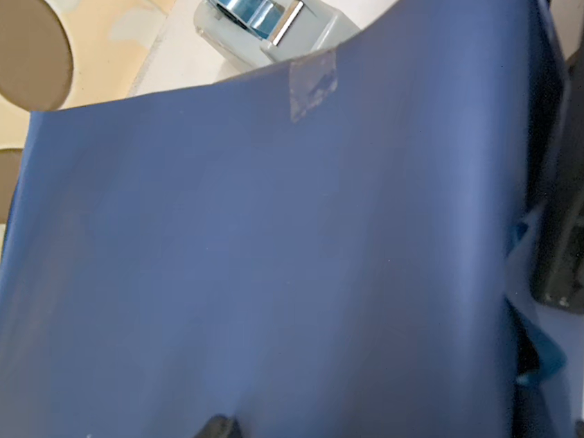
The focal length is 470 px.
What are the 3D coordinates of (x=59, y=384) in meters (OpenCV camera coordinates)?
(-0.075, 0.052, 0.187)

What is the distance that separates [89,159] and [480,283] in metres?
0.184

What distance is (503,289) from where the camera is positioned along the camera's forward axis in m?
0.077

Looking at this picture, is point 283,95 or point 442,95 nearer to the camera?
point 442,95

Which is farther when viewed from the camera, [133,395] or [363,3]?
[363,3]

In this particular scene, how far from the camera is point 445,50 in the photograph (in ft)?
0.290

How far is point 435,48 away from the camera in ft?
0.297

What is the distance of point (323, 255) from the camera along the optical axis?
10.8cm

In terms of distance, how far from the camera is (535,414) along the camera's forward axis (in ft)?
0.250

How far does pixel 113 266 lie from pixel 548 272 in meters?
0.145

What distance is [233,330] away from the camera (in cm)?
12.4

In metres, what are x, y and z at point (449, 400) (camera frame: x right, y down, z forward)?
(0.026, 0.028, 0.075)

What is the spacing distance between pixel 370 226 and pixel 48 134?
196 millimetres

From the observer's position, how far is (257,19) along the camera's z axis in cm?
27.0

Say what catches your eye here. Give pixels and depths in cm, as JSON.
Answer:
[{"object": "paper", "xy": [279, 273], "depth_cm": 11.8}, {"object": "grey-white tape dispenser", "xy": [260, 21], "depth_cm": 26.9}]

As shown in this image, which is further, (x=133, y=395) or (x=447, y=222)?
(x=133, y=395)

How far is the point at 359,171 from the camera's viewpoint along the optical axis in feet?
0.348

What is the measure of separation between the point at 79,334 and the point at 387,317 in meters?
0.133
